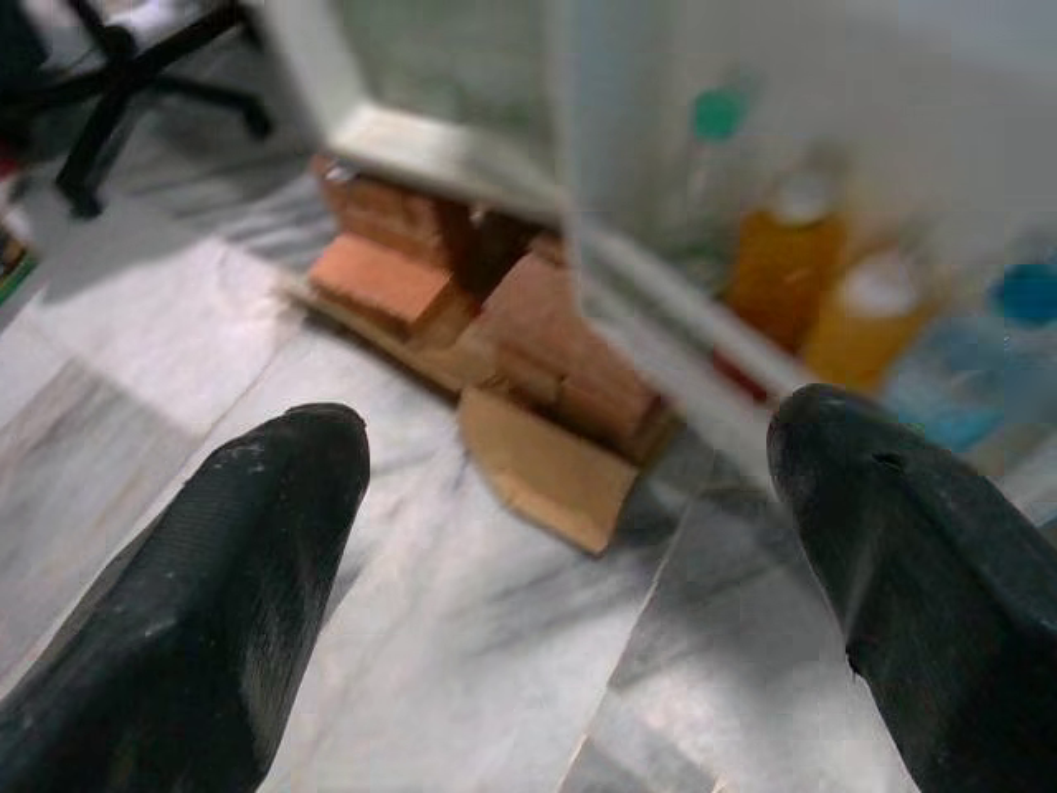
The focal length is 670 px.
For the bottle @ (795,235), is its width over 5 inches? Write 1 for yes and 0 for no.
0
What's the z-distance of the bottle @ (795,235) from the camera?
Approximately 14.7 inches.
